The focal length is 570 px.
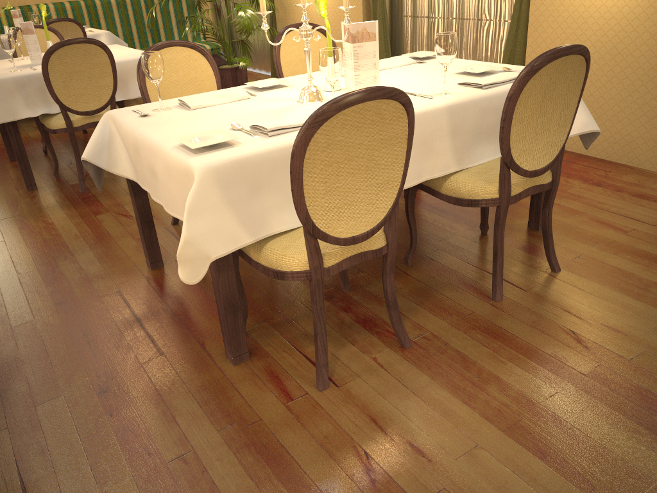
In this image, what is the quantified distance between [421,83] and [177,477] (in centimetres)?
182

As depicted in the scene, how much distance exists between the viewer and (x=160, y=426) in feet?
5.83

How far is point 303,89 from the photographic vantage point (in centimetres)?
229

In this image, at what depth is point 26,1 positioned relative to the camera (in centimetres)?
707

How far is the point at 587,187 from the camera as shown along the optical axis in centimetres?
326

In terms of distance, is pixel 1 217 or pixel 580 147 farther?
pixel 580 147

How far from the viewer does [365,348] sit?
6.76ft

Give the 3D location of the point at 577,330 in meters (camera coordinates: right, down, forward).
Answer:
(0.90, 0.30, 2.07)

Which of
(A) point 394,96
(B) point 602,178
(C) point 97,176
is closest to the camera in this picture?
(A) point 394,96

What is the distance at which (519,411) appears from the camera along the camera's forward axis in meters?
1.73

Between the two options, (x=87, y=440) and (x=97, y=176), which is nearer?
(x=87, y=440)

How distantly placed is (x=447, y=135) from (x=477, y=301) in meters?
0.67

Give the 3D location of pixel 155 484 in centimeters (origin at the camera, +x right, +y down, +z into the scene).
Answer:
(-48, 66, 158)

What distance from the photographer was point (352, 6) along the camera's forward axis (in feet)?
7.06

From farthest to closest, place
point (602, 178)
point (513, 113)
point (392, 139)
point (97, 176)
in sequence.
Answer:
point (602, 178)
point (97, 176)
point (513, 113)
point (392, 139)

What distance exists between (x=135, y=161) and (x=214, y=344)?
0.76 metres

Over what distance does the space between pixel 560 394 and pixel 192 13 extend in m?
7.78

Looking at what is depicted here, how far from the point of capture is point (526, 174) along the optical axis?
6.90 feet

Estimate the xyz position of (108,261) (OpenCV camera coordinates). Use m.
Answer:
(-1.10, 0.08, 2.83)

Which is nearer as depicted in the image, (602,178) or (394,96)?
(394,96)

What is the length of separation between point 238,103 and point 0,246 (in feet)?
5.54

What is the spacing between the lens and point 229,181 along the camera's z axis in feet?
5.61

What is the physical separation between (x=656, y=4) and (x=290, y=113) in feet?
7.58
